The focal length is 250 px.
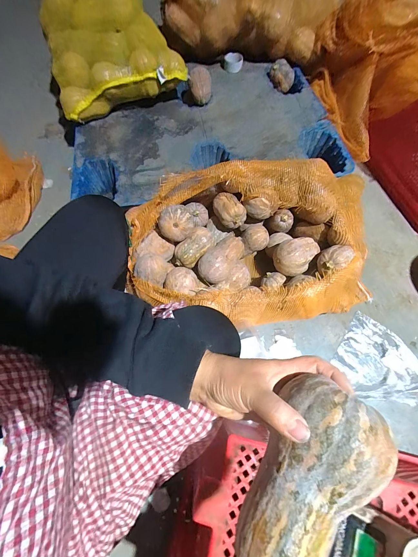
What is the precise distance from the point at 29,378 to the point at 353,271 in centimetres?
73.2

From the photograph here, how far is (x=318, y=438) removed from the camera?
7.11 inches

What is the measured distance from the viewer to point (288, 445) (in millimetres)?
194

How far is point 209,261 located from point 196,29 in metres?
0.731

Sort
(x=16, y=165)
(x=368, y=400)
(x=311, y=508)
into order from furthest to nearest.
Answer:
(x=16, y=165), (x=368, y=400), (x=311, y=508)

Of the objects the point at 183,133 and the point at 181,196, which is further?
the point at 183,133

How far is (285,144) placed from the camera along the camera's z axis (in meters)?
0.854

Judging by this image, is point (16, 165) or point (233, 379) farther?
point (16, 165)

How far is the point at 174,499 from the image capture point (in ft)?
2.027

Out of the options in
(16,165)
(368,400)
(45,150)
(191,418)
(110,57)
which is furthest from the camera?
(45,150)

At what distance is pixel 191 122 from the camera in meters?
0.923

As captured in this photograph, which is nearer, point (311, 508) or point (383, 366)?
point (311, 508)

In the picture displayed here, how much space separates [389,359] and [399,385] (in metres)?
0.069

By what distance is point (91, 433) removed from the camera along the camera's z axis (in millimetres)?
302

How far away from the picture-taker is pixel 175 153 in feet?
3.184

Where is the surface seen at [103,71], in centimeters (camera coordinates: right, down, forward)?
(-32.7, -64.3, 77.4)

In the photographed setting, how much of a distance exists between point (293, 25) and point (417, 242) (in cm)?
90.3

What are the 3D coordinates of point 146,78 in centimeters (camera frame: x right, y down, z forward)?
(-20.1, -64.9, 80.9)

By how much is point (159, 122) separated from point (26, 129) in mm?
715

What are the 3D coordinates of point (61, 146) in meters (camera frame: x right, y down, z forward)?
(-0.644, -0.578, 1.088)

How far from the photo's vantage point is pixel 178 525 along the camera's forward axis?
1.943 ft

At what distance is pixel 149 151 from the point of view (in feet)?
2.879

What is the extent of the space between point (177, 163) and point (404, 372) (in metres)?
1.027
